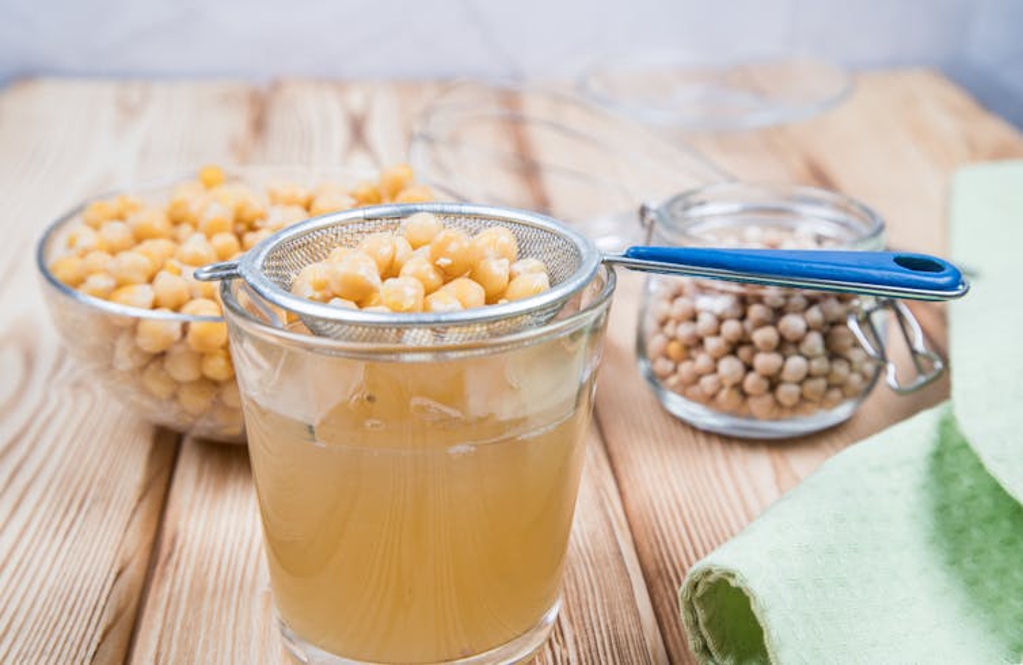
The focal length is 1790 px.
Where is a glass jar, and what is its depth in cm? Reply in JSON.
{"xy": [755, 323], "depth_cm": 56.1}
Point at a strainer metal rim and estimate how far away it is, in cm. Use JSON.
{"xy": [419, 319], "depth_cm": 41.8}
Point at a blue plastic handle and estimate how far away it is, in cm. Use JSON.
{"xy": [812, 269], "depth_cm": 45.7}
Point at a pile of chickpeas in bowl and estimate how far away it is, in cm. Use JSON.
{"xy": [159, 289], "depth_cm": 53.5}
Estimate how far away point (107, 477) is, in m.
0.55
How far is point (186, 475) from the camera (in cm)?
55.4
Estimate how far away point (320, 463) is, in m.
0.43
